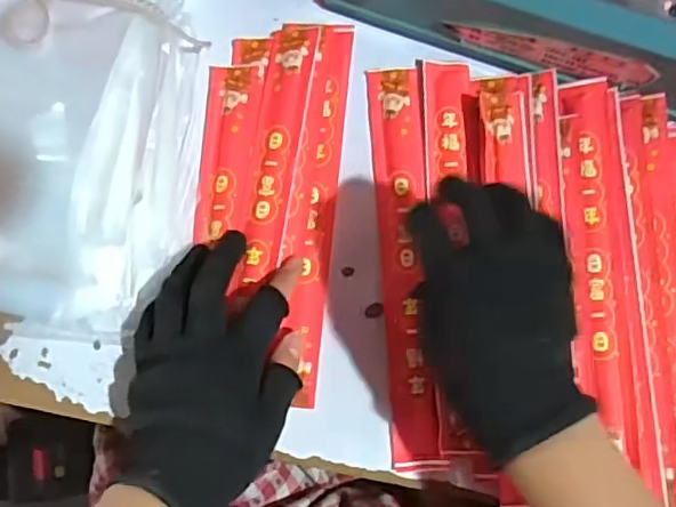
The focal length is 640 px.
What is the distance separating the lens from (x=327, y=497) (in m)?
0.426

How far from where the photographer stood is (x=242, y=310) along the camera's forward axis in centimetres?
39.1

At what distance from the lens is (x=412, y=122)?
450 mm

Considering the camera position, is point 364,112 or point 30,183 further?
point 364,112

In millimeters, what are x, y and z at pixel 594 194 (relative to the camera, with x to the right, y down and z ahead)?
(171, -39, 424)

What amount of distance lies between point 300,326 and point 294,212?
7.7 centimetres

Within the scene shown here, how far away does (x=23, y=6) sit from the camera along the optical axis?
407mm

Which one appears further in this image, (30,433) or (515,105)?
(30,433)

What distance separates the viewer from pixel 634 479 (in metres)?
0.305

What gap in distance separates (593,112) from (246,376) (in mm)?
292

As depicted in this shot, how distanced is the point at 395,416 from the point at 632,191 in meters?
0.215

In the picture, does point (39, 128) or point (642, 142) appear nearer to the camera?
point (39, 128)

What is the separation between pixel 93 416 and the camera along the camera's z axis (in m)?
0.407

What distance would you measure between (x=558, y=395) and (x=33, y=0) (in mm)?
397

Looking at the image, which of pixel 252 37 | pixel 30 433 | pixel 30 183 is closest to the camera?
pixel 30 183

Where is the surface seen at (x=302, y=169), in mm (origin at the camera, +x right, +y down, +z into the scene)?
(-25, -58, 437)

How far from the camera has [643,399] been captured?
38.7cm

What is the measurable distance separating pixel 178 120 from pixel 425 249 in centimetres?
21.3

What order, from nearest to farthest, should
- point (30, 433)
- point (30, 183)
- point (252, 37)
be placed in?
point (30, 183) < point (252, 37) < point (30, 433)

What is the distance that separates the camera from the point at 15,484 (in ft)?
2.087

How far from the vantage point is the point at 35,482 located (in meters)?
0.620

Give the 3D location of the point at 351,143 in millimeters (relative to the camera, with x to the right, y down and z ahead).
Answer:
(9, -78, 447)

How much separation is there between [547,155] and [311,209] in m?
0.166
